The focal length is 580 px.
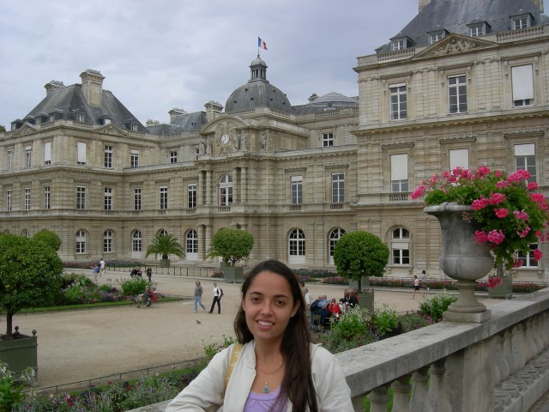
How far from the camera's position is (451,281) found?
3017 cm

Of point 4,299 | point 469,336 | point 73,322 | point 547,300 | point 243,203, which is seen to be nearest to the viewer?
point 469,336

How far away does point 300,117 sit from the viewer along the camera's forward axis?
51844 mm

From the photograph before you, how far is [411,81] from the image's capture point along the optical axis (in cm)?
3325

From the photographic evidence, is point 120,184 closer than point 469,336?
No

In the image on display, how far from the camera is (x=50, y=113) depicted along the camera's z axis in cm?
5434

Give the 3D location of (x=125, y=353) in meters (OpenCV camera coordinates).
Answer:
(-3.93, 3.89, 15.20)

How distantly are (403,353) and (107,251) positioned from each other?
5408cm

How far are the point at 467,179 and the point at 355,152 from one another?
3475cm

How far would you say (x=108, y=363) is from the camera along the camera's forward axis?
14.1m

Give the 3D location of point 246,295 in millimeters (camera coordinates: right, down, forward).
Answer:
(-149, 478, 3070)

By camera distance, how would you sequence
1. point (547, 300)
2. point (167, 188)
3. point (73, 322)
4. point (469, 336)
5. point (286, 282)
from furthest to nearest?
1. point (167, 188)
2. point (73, 322)
3. point (547, 300)
4. point (469, 336)
5. point (286, 282)

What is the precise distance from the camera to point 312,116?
5134cm

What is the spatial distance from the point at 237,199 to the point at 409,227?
16.3 metres

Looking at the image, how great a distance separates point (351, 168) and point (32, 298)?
31228mm

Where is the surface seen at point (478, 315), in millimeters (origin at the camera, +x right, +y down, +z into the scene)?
(2227, 1195, 6289)

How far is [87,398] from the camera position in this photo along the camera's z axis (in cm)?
952

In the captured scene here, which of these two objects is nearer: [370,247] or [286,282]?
[286,282]

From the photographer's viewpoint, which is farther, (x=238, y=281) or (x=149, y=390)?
(x=238, y=281)

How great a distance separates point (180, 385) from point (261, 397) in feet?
26.8

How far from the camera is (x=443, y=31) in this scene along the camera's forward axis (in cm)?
3303

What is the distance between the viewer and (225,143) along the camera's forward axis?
4644cm

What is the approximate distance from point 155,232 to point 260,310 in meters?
52.0
